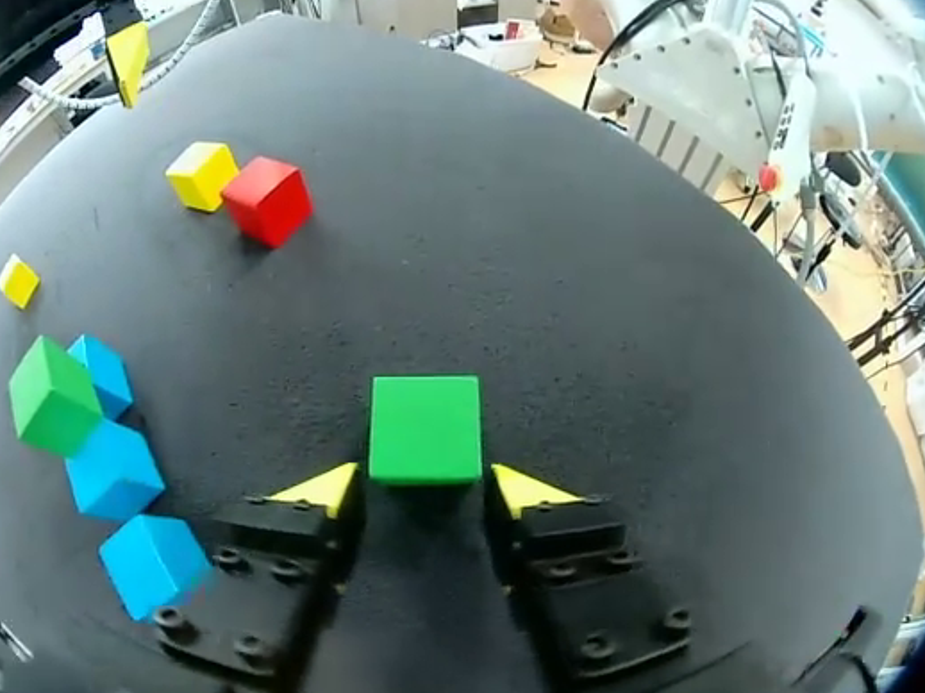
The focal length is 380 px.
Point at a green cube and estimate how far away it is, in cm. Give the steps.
Location: (424, 417)
Edges: (370, 431), (479, 431)
Span in the image = 479 - 370 = 109 px
Actual span: about 3.1 cm
Distance = focal length * actual span / span in the image = 380 * 3.1 / 109 = 10.8 cm
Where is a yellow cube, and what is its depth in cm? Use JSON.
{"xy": [204, 166], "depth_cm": 17.0}
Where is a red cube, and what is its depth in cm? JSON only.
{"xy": [268, 199], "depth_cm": 15.3}
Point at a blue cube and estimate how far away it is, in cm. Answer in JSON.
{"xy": [152, 559], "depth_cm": 8.2}
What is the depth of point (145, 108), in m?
0.30
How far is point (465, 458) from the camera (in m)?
0.10
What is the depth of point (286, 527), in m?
0.07
